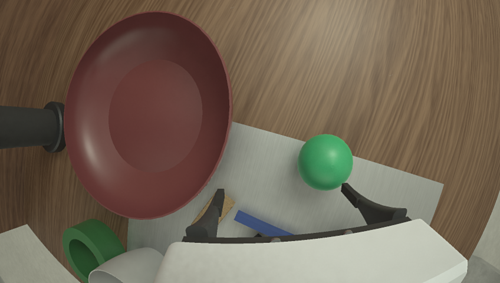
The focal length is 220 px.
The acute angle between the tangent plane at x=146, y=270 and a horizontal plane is 83 deg.
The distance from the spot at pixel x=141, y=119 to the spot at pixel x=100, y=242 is 7.4 in.
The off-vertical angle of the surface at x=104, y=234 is 0 deg.
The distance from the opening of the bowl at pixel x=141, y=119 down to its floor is 2.0 in.
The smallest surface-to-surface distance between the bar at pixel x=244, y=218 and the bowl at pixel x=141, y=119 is 2.1 in.
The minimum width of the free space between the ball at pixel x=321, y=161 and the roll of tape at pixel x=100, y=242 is 11.1 in.
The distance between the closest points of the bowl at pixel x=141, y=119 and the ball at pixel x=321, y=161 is 2.7 in.
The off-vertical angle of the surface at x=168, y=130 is 90 deg.
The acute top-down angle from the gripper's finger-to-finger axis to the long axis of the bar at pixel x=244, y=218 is 26 deg.
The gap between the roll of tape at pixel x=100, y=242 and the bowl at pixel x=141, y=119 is 3.1 in.
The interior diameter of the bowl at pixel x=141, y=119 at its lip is 8.9 in.
